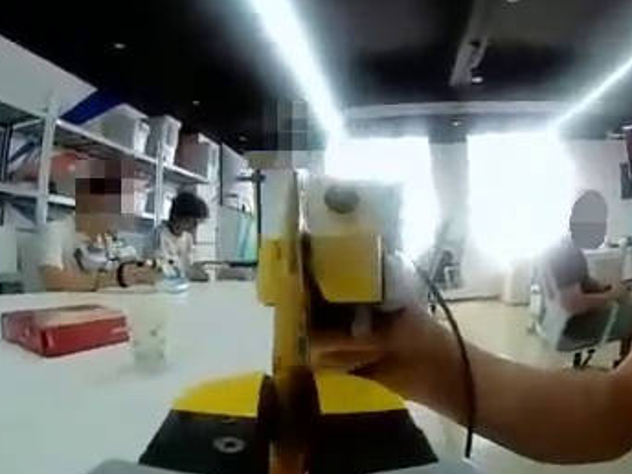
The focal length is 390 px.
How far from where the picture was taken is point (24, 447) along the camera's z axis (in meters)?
0.227

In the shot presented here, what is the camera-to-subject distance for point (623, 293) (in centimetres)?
149.4

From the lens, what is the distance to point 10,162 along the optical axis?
7.691ft

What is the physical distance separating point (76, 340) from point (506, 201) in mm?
5191

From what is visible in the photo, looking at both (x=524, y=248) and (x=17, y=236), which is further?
(x=524, y=248)

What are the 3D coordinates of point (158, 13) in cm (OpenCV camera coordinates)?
(-131.2, -183.1, 265.1)

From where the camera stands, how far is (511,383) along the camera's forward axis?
260mm

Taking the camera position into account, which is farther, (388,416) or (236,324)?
(236,324)

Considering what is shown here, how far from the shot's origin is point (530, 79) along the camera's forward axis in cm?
383.4

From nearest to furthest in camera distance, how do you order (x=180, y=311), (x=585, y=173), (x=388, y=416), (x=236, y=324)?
(x=388, y=416) → (x=236, y=324) → (x=180, y=311) → (x=585, y=173)

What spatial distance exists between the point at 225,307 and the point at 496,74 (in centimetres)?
409.4

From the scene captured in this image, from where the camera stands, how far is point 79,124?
125.74 inches

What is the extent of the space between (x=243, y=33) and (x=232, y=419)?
3.610m

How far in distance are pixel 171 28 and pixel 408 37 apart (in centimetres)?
221.5

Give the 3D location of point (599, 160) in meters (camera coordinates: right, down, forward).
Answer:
(4.144, -0.971, 4.455)

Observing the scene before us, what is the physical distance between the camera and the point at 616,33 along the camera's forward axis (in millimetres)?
2496

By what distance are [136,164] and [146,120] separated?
0.585 m

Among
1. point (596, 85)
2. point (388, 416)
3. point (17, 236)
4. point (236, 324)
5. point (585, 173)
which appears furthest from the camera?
point (585, 173)

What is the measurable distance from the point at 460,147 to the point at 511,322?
2536 millimetres

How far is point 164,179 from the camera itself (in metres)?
3.969

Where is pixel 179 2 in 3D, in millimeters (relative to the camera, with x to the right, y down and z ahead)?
(-1093, -1845, 2546)

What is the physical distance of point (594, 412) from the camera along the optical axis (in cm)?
23.0
